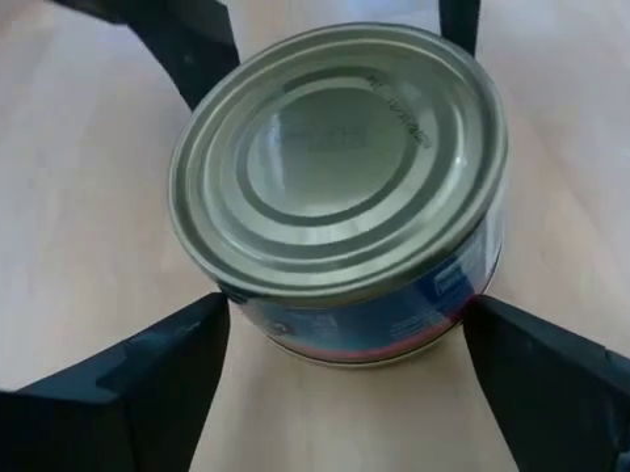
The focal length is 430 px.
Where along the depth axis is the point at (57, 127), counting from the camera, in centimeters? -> 20.4
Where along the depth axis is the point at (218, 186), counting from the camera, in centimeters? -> 9.3
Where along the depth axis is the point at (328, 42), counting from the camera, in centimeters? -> 10.4
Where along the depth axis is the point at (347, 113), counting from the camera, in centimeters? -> 9.4
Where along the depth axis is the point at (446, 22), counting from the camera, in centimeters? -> 11.5
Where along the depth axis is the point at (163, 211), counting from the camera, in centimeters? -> 16.1
